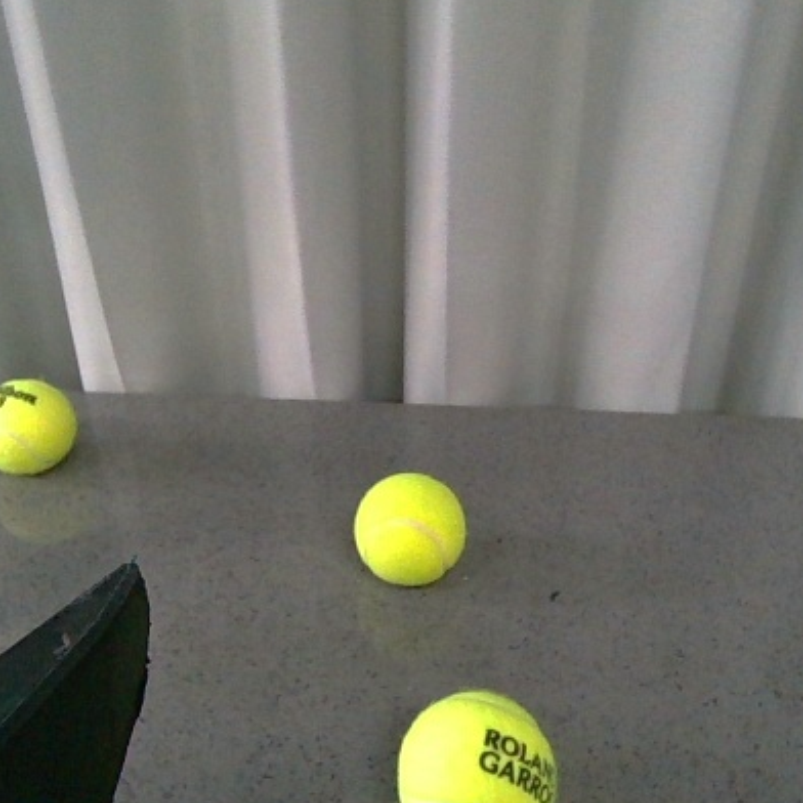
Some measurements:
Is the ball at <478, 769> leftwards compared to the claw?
Nope
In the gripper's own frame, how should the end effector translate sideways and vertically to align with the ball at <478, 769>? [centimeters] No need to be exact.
Right 2 cm, then down 22 cm.
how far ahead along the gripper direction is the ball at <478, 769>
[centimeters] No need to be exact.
Roughly 14 cm.
